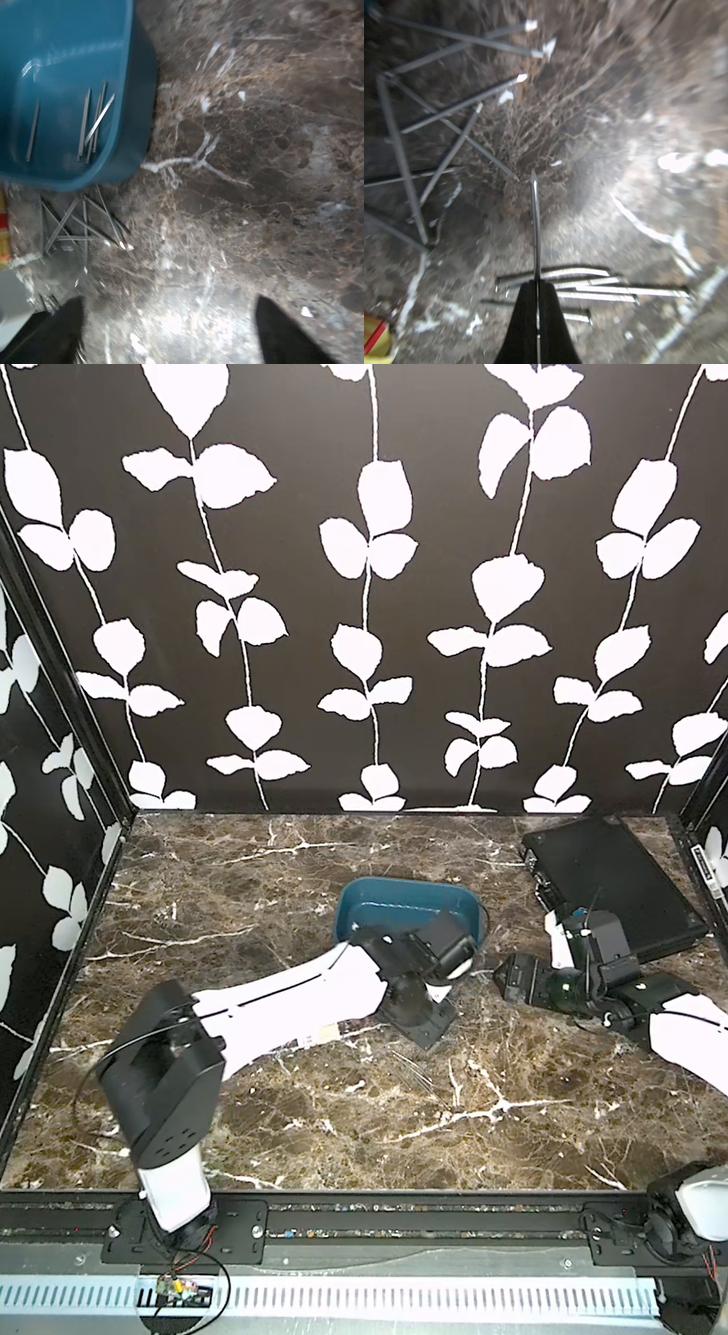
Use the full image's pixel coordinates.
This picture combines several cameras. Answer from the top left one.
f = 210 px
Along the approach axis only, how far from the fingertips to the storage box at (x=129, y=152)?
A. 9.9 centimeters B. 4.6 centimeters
A. 9.9 centimeters
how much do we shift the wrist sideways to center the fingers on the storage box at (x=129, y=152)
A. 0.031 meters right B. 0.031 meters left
B. 0.031 meters left
